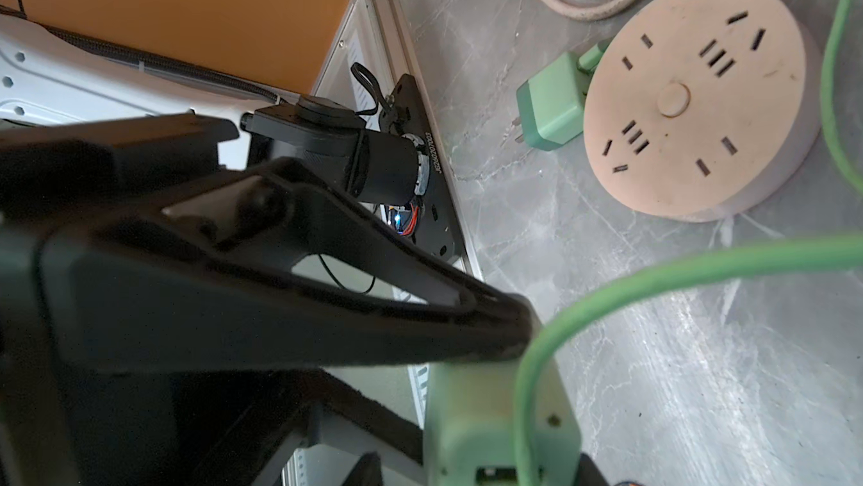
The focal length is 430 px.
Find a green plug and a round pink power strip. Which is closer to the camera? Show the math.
Green plug: pixel (494, 455), depth ≈ 7.4 cm
Round pink power strip: pixel (700, 99), depth ≈ 18.9 cm
Depths: 7.4 < 18.9
Answer: green plug
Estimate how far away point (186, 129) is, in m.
0.104
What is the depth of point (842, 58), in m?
0.174
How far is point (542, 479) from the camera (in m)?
0.078
